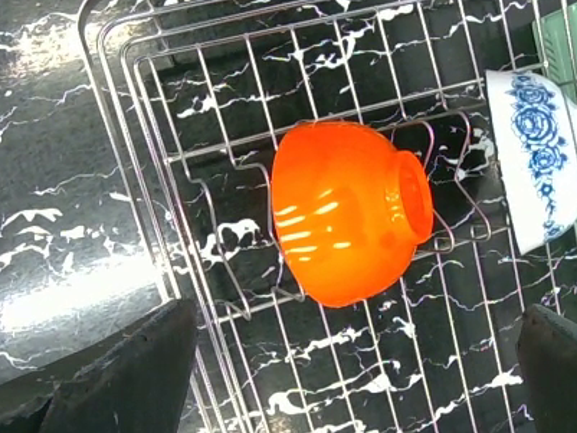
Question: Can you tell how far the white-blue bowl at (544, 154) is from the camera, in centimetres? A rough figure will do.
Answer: ~29 centimetres

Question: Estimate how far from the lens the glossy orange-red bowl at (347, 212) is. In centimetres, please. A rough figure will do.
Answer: ~29 centimetres

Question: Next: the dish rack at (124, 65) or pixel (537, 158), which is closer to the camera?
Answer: Pixel (537, 158)

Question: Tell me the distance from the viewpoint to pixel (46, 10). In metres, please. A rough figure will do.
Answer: ~0.37 metres

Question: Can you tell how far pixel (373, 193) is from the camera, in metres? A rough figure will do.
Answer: ~0.29 metres

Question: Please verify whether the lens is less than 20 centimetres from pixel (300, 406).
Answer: Nope

